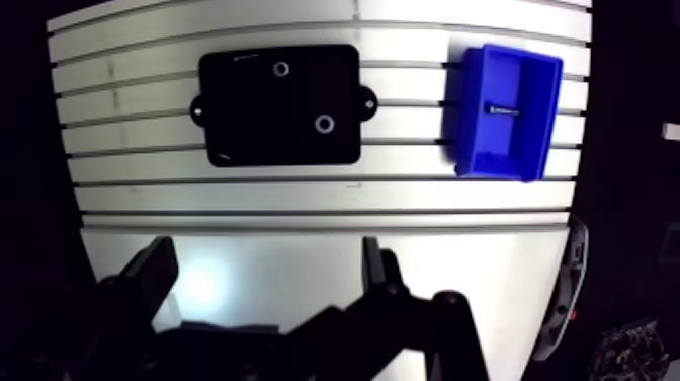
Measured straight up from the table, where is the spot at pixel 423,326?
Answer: The spot at pixel 423,326 is 15.5 in above the table.
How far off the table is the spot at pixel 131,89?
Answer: The spot at pixel 131,89 is 0.0 in above the table.
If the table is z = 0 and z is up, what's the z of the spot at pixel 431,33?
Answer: Relative to the table, the height of the spot at pixel 431,33 is 0.0 in.
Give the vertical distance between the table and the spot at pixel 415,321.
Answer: Measured up from the table, the spot at pixel 415,321 is at 15.4 in.
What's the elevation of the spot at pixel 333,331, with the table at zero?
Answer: Measured up from the table, the spot at pixel 333,331 is at 16.2 in.
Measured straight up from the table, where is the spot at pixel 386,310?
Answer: The spot at pixel 386,310 is 15.6 in above the table.
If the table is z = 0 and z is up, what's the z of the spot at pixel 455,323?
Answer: Relative to the table, the height of the spot at pixel 455,323 is 15.8 in.
